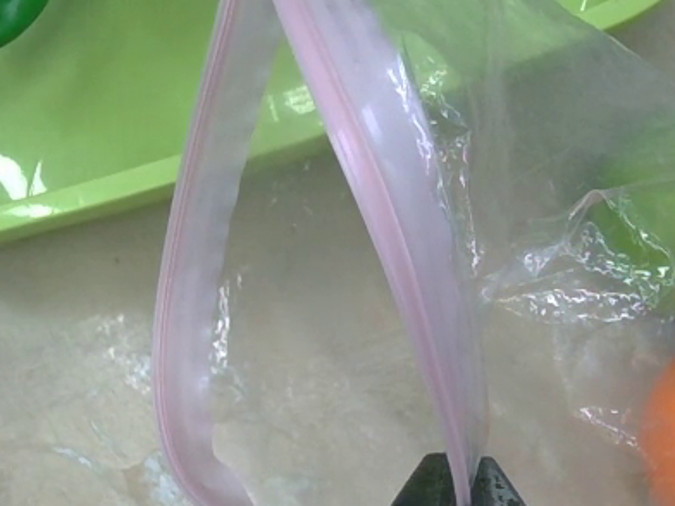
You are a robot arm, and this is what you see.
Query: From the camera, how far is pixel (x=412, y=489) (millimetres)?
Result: Somewhere near 112 millimetres.
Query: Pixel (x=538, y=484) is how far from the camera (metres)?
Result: The camera is 0.270 metres from pixel (x=538, y=484).
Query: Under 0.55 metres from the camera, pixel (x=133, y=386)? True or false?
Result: True.
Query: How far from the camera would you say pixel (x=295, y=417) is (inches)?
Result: Looks like 11.7 inches.
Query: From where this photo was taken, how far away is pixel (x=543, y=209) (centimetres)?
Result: 26.7 centimetres, roughly.
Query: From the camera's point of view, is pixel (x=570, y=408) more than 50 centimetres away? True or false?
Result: False.
